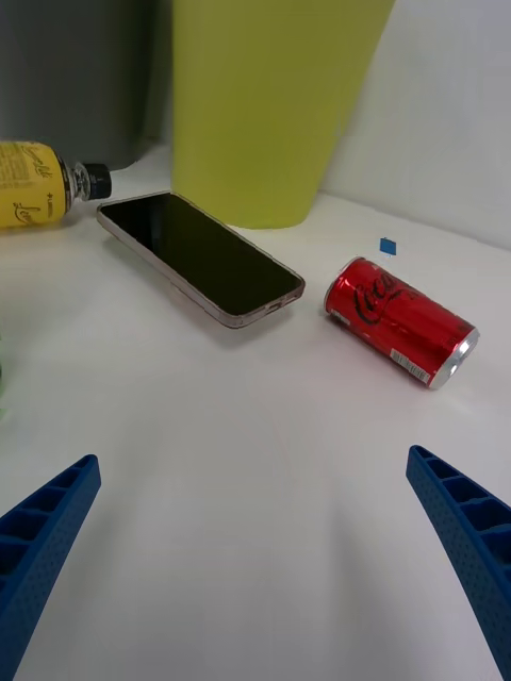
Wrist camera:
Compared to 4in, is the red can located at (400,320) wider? No
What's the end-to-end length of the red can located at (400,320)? I'd guess 4.2in.
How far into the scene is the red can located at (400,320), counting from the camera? Its depth is about 11.6in.
